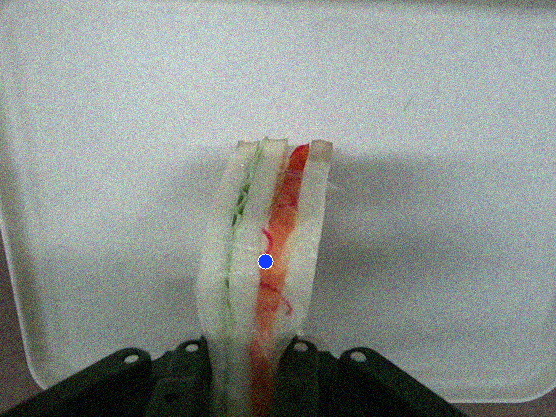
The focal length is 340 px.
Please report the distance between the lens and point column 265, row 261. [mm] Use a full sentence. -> Point column 265, row 261 lies at roughly 120 millimeters from the camera.
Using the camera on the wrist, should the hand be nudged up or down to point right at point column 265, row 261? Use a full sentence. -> To line up on point column 265, row 261, the camera view shows the gripper should go up.
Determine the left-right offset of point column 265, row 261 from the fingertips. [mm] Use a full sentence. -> Seen from the wrist camera, point column 265, row 261 is offset from the fingertips by 7 millimeters to the right.
